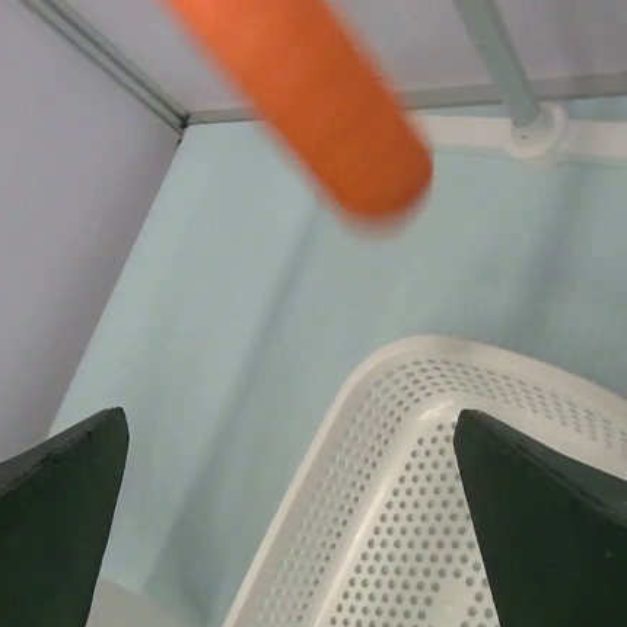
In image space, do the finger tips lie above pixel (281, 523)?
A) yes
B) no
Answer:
A
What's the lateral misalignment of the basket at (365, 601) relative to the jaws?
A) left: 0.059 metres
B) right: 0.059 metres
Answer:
B
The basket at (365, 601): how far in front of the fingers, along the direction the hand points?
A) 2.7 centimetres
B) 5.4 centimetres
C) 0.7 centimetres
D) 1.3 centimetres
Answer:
B
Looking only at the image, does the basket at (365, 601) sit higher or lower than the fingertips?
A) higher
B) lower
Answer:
B
